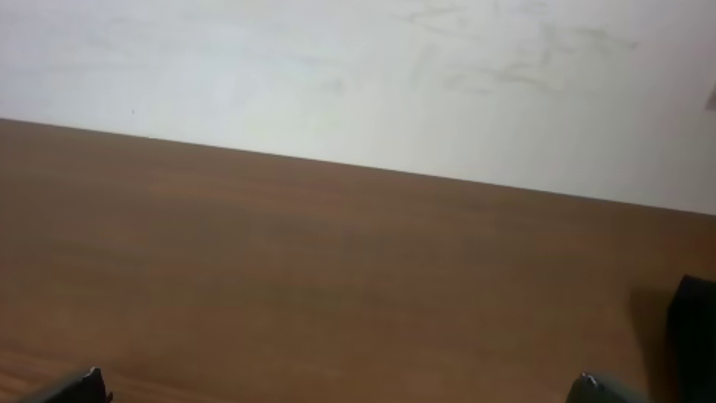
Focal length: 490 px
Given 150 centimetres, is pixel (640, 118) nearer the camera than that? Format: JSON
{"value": true}
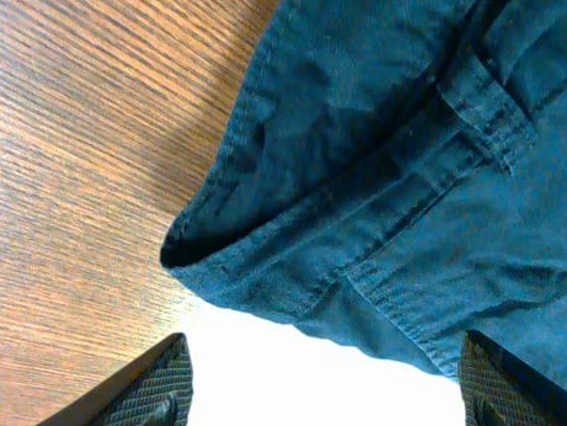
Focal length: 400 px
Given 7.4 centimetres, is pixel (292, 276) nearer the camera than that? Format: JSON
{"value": false}
